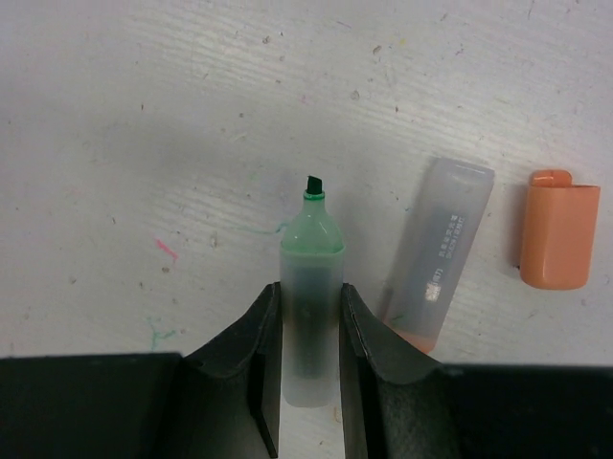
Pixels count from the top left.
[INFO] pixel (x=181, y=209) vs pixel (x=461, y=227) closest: pixel (x=461, y=227)
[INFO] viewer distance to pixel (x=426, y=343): 6.2 inches
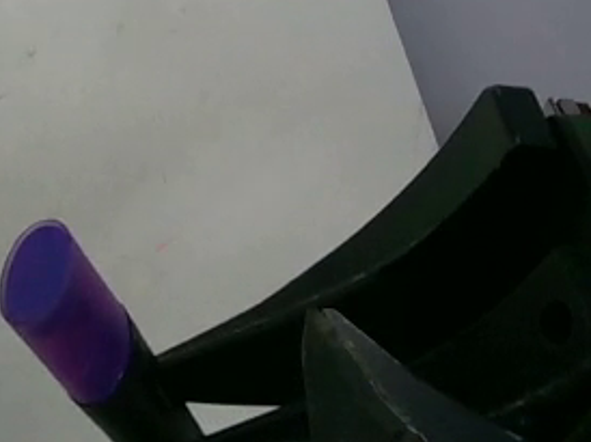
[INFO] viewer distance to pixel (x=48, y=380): 14.0 inches
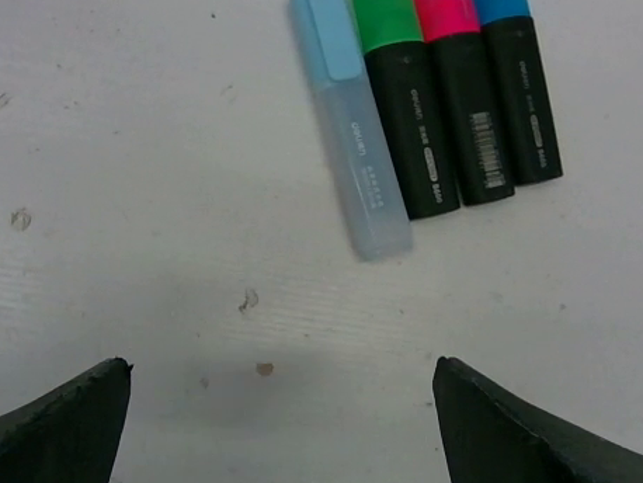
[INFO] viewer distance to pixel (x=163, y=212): 8.5 inches
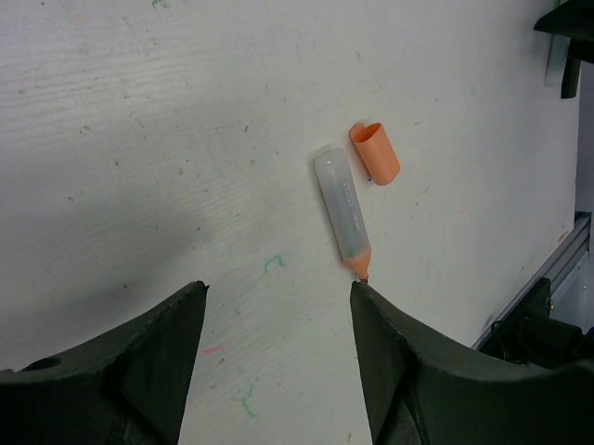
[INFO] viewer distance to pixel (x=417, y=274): 12.8 inches
